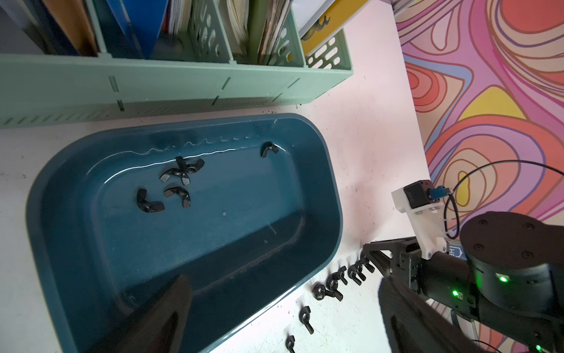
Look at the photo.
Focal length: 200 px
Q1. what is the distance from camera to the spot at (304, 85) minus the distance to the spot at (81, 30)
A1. 0.127 m

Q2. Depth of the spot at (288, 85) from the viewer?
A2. 0.223 m

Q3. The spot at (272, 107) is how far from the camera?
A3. 0.283 m

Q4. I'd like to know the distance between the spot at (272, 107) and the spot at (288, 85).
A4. 0.064 m

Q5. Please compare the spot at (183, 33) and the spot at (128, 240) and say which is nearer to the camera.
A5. the spot at (128, 240)

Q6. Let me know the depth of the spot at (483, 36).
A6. 0.448 m

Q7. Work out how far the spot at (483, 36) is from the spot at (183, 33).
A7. 0.634 m

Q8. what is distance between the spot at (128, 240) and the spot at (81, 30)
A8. 0.151 m

